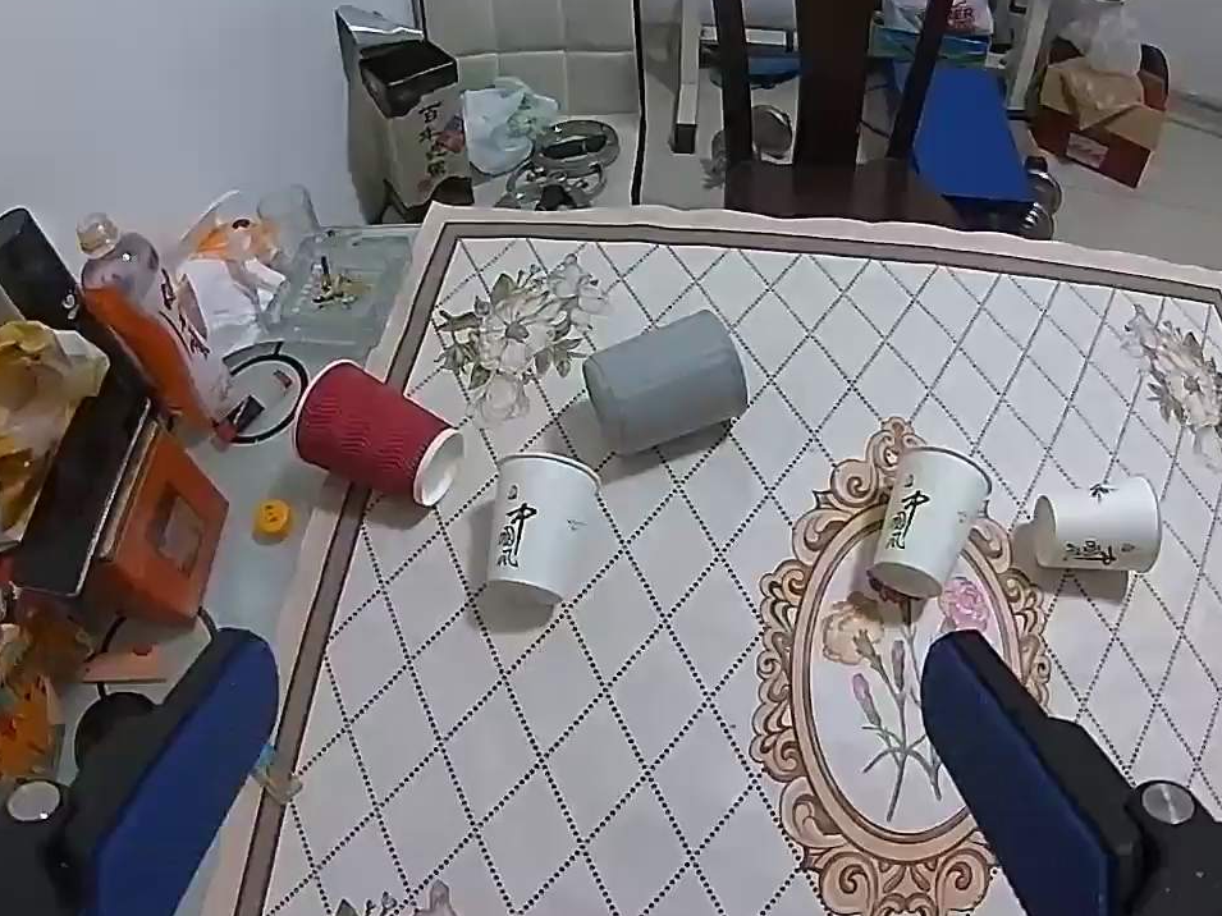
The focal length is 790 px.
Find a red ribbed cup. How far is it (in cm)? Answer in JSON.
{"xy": [378, 430], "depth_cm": 55.3}
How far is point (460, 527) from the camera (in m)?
0.58
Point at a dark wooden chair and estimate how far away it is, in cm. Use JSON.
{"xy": [825, 37], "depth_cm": 115.3}
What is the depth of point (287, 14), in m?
0.90
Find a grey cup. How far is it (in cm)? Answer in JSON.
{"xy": [666, 383], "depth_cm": 55.4}
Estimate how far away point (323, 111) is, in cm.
105.1
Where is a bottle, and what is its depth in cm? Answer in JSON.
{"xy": [128, 306], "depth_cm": 52.6}
